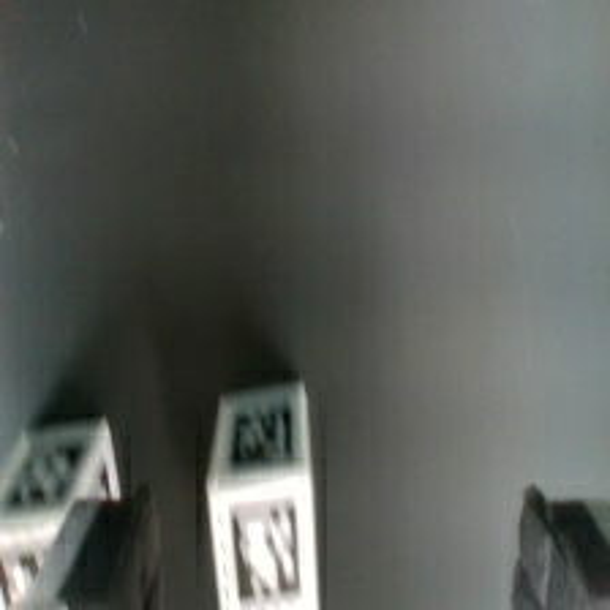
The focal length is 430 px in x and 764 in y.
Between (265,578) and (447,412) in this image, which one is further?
(447,412)

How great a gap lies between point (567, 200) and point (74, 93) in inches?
6.39

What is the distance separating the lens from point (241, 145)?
0.139 m

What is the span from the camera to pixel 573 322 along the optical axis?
15.7 cm

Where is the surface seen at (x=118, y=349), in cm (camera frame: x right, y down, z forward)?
(-6.6, 1.0, 15.0)

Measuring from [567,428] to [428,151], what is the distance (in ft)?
0.277

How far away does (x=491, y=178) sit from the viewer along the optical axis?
5.71 inches

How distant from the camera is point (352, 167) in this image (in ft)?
0.465

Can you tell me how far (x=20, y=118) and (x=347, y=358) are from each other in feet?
0.374

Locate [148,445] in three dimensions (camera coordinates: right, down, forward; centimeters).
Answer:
(-5.9, 3.0, 15.7)

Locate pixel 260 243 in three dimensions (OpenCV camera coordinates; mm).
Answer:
(-17, -11, 145)

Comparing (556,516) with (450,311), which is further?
(450,311)

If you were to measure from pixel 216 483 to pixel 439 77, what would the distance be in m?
0.100

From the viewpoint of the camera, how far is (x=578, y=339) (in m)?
0.158

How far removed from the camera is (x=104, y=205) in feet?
0.459

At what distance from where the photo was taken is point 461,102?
5.50 inches

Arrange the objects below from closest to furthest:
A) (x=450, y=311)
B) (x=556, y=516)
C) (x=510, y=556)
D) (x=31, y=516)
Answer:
(x=556, y=516)
(x=31, y=516)
(x=450, y=311)
(x=510, y=556)

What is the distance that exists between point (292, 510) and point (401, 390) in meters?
0.051

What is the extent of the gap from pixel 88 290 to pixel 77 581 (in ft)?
0.297

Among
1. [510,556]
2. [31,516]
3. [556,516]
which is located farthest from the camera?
[510,556]

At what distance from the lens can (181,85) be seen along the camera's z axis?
13.4 centimetres

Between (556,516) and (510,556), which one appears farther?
(510,556)

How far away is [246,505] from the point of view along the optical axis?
0.426 feet
